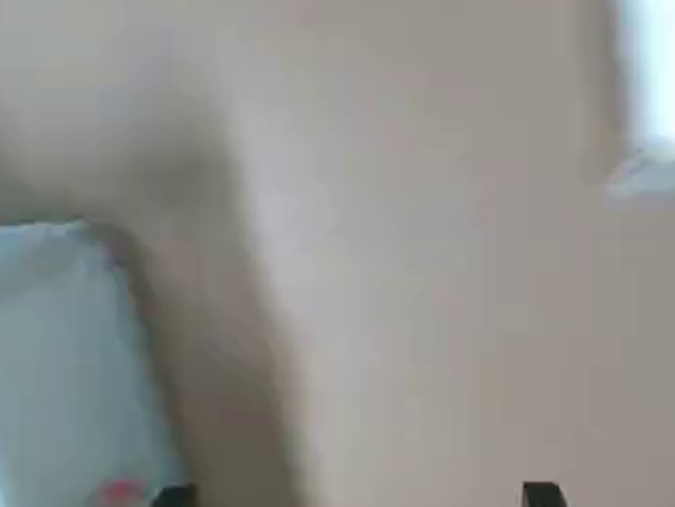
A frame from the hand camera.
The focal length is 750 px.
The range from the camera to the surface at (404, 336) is 341 millimeters.
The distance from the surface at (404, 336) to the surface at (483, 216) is 67 millimeters.
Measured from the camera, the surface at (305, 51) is 313 millimeters away.
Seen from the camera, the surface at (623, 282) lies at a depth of 308 millimeters.
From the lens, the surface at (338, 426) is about 365 millimeters away.
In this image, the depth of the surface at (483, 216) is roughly 315 millimeters.
